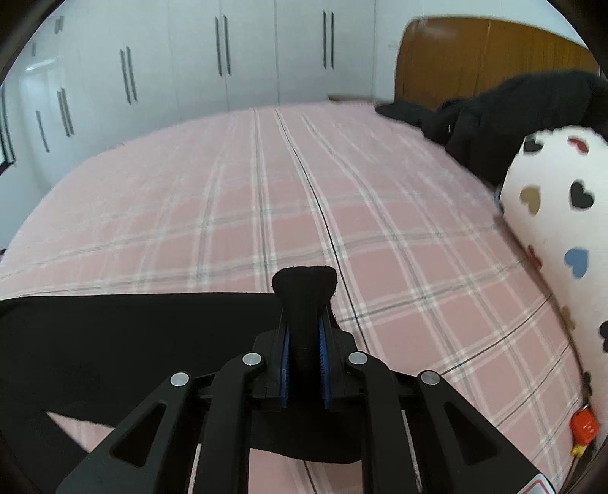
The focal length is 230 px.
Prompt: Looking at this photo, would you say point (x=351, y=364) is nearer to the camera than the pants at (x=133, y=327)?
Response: yes

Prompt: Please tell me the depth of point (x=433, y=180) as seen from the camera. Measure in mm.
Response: 319 millimetres

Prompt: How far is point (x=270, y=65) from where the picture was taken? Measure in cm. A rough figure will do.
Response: 116 centimetres

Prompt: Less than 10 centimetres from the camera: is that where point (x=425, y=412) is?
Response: yes

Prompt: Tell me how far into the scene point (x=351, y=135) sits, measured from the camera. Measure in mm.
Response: 452 millimetres

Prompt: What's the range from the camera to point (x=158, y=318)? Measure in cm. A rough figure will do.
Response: 17 centimetres

